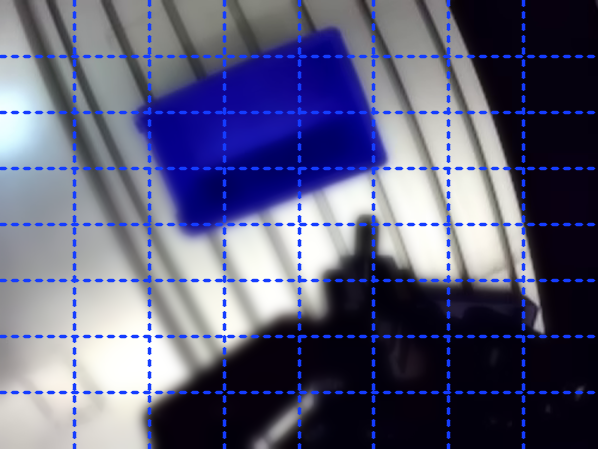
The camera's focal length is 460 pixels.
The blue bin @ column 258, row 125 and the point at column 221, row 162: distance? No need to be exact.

I get 2 inches.

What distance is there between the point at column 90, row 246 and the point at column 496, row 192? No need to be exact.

Approximately 15 inches.

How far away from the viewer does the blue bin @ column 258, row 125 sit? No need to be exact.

About 15 inches from the camera.

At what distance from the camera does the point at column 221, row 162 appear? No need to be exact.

Approximately 15 inches.

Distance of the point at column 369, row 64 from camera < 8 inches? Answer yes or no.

No.

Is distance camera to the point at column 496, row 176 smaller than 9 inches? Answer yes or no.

No.

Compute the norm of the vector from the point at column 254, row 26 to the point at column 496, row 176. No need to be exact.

About 10 inches, straight-line.

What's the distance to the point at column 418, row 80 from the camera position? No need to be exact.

Close to 15 inches.

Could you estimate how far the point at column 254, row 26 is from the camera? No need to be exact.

14 inches.

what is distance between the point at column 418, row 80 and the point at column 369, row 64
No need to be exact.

Approximately 2 inches.

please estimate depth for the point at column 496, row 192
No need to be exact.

16 inches or so.

